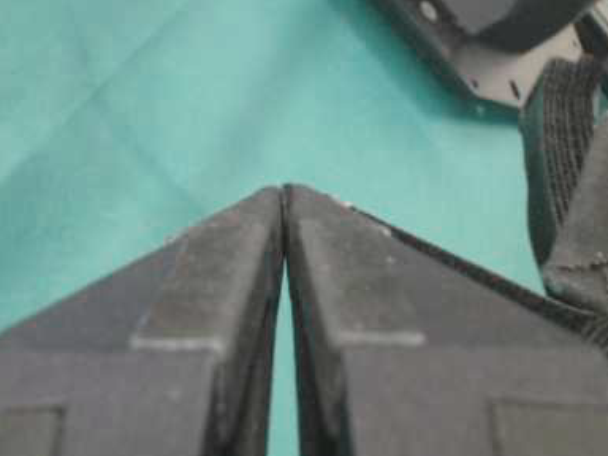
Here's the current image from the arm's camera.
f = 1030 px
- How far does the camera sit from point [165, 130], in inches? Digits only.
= 15.6
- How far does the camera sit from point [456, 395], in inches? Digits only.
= 3.2
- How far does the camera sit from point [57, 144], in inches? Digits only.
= 14.0
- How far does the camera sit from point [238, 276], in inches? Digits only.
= 4.4
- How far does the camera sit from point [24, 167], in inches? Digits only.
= 13.5
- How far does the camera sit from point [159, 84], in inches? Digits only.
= 15.9
